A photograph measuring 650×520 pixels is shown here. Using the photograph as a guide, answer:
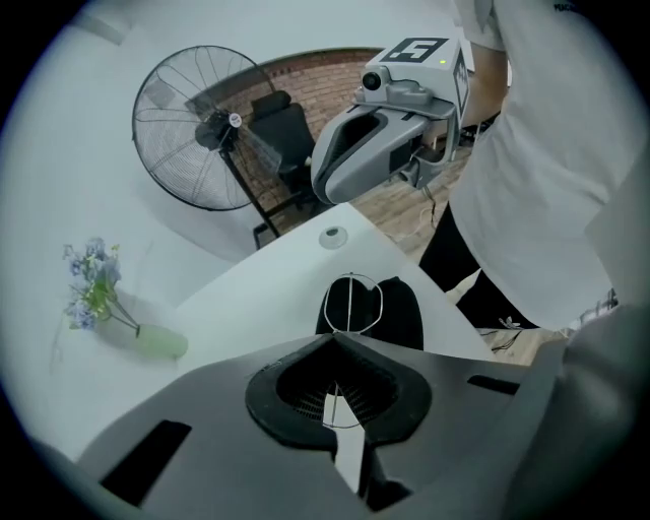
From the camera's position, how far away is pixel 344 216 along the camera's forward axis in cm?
34.1

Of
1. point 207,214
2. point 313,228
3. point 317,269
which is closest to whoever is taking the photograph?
point 317,269

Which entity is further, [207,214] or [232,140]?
[207,214]

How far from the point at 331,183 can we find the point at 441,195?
157.9 centimetres

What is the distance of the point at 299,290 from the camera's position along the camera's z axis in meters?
0.275

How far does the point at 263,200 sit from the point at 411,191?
1422 millimetres

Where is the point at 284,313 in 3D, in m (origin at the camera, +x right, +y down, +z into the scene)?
(-0.075, 0.095, 0.259)

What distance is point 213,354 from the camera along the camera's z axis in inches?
9.18

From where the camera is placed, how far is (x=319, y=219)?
0.356 m

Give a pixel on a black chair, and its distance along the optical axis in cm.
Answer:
(279, 126), 82.1 cm

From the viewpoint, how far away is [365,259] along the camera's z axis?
275 millimetres

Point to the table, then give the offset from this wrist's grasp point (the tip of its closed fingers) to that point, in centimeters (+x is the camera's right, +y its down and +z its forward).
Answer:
(350, 260), offset (3.6, -5.3, 17.1)

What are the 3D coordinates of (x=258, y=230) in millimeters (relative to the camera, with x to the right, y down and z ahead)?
(-583, -256, 1222)

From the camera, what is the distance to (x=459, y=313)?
0.184 metres

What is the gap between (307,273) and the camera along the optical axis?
0.950ft

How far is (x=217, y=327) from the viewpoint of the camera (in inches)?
10.51

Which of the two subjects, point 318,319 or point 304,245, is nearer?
point 318,319

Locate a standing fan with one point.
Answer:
[198,126]

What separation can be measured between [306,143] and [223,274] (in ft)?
3.572

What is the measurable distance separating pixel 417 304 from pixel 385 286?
0.183 feet

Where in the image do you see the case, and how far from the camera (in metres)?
(401, 315), 0.198 metres
